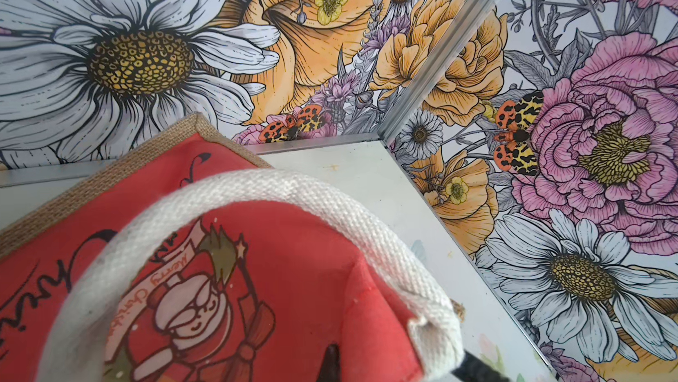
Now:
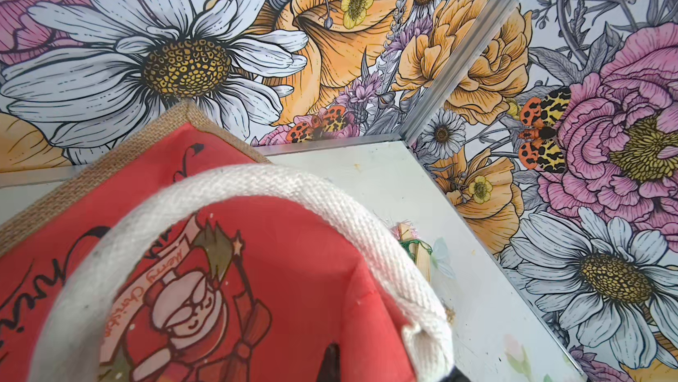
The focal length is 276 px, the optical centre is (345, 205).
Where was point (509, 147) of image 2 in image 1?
[484, 149]
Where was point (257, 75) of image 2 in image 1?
[224, 72]
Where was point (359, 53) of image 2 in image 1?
[335, 51]
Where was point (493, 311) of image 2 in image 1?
[469, 313]
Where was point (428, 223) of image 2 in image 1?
[406, 226]
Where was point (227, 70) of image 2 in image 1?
[189, 66]
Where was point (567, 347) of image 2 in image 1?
[538, 343]
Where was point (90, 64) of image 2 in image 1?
[22, 55]
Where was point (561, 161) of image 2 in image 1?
[534, 163]
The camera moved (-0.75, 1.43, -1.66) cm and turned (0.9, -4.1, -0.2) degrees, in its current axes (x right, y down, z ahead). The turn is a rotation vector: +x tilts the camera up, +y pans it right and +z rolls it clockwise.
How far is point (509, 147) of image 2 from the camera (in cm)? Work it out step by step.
Match in image 1: (484, 149)
Lens distortion: small
With the camera's turn undone = (484, 149) rotated by (-0.9, 4.1, 0.2) degrees = (509, 152)
Shift in y = 152 − 147 = 5 px, too small to triangulate
Depth by eye ≈ 62.8 cm
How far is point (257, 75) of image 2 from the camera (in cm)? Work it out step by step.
Match in image 1: (224, 72)
Lens distortion: small, but non-square pixels can throw off triangulation
Depth by eye ≈ 41.4 cm
